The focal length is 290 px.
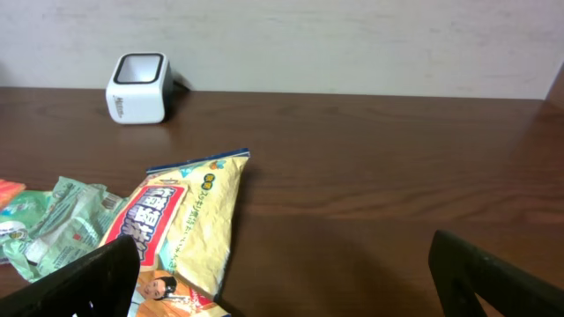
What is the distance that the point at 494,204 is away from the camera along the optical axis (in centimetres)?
32.9

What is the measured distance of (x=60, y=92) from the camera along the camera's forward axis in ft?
1.907

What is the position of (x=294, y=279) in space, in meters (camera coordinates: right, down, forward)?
(0.013, 0.107, 0.250)

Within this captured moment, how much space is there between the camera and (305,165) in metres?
0.386

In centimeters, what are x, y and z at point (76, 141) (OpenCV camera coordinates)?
(-30.9, -2.4, 43.0)

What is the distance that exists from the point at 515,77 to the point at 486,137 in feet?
0.738

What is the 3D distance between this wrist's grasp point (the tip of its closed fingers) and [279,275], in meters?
0.173

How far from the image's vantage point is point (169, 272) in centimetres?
22.4

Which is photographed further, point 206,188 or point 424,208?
point 424,208

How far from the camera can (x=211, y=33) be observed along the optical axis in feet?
1.717

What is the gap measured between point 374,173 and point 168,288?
0.276 metres

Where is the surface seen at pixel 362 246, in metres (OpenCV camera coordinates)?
(0.081, 0.088, 0.279)

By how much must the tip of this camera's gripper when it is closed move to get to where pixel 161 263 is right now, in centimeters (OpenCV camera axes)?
(-9.4, 5.1, 13.3)

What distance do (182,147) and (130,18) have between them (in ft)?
0.926

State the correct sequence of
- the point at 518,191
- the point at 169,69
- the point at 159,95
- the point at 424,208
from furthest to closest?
the point at 169,69
the point at 159,95
the point at 518,191
the point at 424,208

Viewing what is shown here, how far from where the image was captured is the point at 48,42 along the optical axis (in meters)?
0.536

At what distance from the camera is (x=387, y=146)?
428 mm

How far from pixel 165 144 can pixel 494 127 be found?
0.541 meters

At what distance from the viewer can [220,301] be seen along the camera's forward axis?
0.764 feet

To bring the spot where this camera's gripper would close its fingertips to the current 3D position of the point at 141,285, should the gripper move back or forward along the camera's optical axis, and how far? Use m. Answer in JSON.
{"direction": "forward", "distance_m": 0.109}

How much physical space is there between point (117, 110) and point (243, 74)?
237 mm

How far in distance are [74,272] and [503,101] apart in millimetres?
723

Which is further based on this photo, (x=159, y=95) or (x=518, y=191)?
(x=159, y=95)

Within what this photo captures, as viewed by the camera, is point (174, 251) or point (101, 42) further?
point (101, 42)

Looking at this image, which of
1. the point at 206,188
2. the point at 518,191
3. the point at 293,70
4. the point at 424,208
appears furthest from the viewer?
the point at 293,70

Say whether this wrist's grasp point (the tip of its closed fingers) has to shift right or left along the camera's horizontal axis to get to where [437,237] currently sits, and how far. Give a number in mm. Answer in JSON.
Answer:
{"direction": "right", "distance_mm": 51}

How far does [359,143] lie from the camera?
0.434 m
